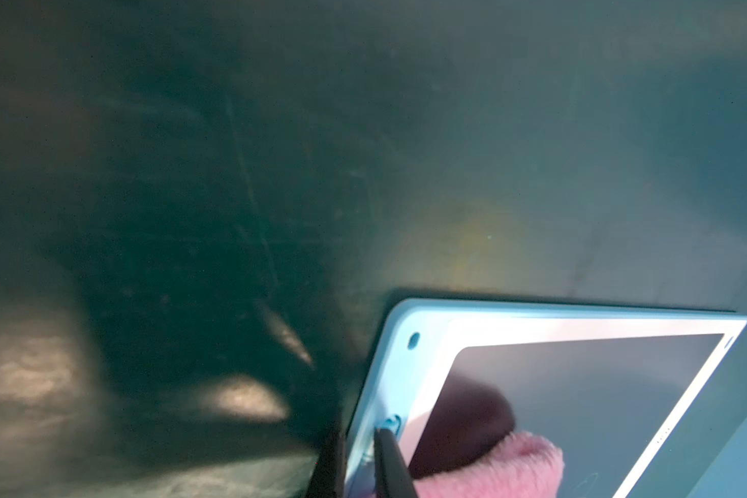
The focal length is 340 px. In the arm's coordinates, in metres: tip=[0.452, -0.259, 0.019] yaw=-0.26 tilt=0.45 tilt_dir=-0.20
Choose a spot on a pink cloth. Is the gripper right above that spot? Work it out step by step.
Pink cloth: pixel (506, 487)
Where the gripper would land: (363, 415)
Gap right in the picture ≈ 0.051 m
Gap up in the picture ≈ -0.049 m
Picture right, in the arm's axes = (cos(yaw), sin(yaw)) = (cos(-0.26), sin(-0.26)) = (0.966, -0.257)
Picture up, in the arm's axes = (-sin(yaw), cos(yaw)) = (0.257, 0.966)
Move = gap right × picture right + gap up × picture up = 0.051 × (0.966, -0.257) + (-0.049) × (0.257, 0.966) = (0.037, -0.060) m
Goal = tip + move = (0.452, -0.259) + (0.037, -0.060) = (0.489, -0.319) m
Length of the move = √(0.037² + (-0.060)²) = 0.070 m
Lined up (within 0.02 m)? 0.070 ≥ 0.02, so no
